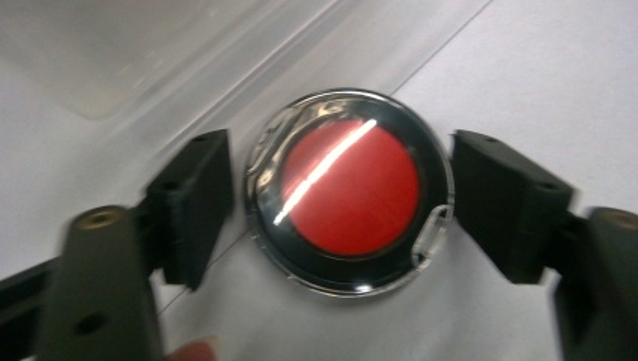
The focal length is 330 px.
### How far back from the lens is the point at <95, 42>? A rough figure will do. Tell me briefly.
About 0.11 m.

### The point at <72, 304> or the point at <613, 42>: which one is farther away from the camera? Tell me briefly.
The point at <613, 42> is further.

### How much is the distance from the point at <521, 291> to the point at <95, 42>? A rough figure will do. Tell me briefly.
Just about 0.16 m.

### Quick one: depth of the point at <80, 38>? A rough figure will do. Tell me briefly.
It's about 0.11 m away.

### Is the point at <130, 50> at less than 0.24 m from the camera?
Yes.

